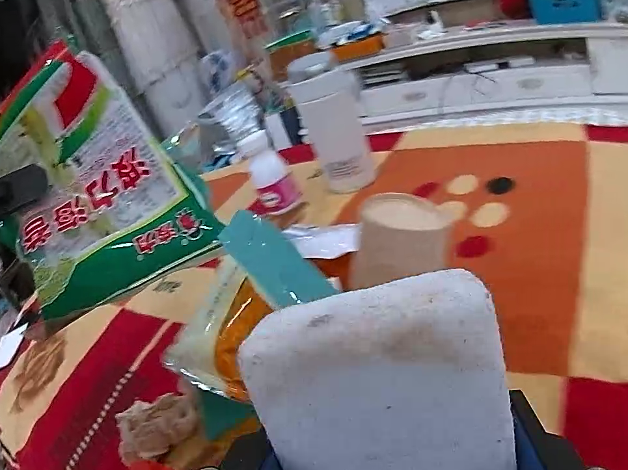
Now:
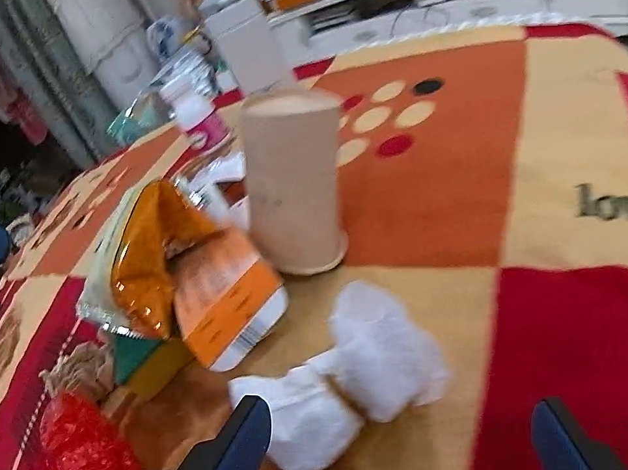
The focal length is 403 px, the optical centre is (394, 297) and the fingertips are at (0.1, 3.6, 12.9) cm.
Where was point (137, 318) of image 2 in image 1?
[241, 386]
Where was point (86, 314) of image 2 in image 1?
[178, 369]
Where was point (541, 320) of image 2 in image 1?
[600, 426]
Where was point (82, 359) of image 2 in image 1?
[163, 408]
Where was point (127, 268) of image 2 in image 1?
[233, 337]
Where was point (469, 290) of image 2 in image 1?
[541, 394]
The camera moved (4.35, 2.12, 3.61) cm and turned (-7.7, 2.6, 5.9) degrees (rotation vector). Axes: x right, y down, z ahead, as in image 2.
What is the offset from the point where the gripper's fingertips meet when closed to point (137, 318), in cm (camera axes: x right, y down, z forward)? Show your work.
Same point in image 1: (241, 386)
Lens distortion: too large to triangulate
Depth by eye ≈ 18.9 cm
Right of the camera ≈ -14.1 cm
Down from the camera ≈ 1.2 cm
From the fingertips = (right, down, depth) - fingertips = (-14.1, 1.2, 18.9) - (0.1, 3.6, 12.9) = (-14.2, -2.4, 6.0) cm
Between the fingers? no
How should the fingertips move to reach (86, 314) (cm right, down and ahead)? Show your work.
Same point in image 1: (178, 369)
Lens distortion: too large to triangulate
Depth by eye ≈ 21.3 cm
Right of the camera ≈ -20.7 cm
Down from the camera ≈ 1.2 cm
From the fingertips = (right, down, depth) - fingertips = (-20.7, 1.2, 21.3) - (0.1, 3.6, 12.9) = (-20.8, -2.4, 8.4) cm
Between the fingers? no
